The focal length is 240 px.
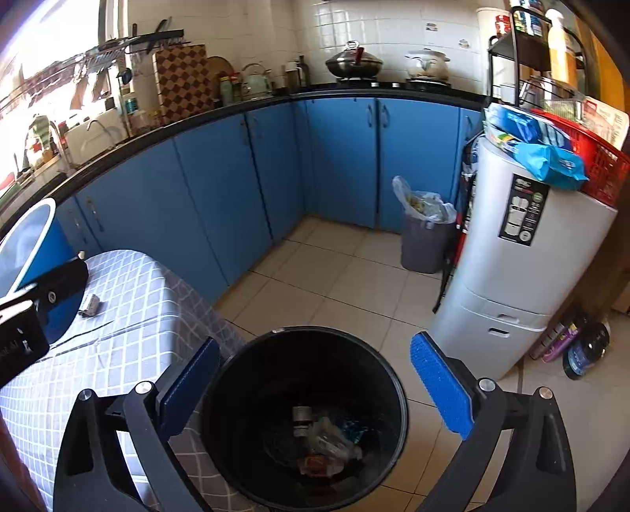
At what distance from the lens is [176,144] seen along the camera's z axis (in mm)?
639

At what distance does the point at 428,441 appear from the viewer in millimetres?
539

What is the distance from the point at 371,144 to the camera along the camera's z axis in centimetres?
103.3

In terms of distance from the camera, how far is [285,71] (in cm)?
119.6

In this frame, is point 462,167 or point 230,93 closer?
point 462,167

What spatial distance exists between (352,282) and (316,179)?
2.074 ft

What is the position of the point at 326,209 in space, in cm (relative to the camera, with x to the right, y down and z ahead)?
(7.0, -35.1, 143.2)

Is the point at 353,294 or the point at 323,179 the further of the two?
the point at 323,179

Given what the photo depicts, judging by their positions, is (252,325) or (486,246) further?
(252,325)

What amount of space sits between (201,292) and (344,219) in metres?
0.897

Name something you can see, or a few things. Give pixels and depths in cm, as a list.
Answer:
- black trash bin (305, 418): 38.6 cm
- grey lined trash can (427, 240): 95.4 cm
- white tall appliance (520, 260): 36.9 cm

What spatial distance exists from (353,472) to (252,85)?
169.6 cm

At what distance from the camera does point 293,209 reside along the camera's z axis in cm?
138.2

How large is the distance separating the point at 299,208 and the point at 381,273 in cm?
64.0

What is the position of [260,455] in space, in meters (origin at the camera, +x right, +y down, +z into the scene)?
(-0.089, 0.307, 0.302)

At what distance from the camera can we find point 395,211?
121.7cm

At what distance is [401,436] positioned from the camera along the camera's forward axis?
185 millimetres

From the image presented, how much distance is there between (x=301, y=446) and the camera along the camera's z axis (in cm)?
35.2
